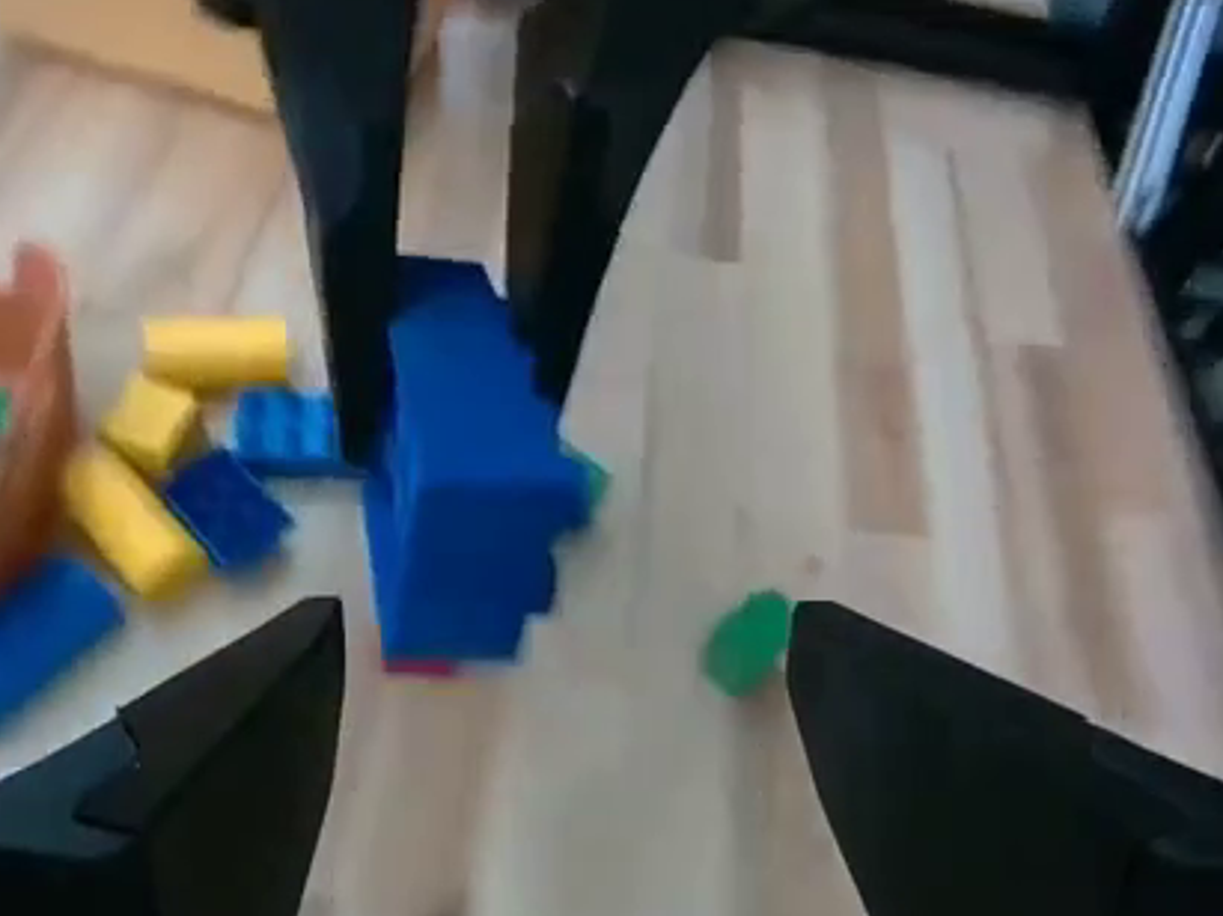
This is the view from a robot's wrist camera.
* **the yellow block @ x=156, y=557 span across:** 3 cm
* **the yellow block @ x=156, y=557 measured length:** 7 cm
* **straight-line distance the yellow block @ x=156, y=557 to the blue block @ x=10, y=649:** 6 cm
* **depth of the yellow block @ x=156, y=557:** 35 cm
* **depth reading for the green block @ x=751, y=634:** 36 cm
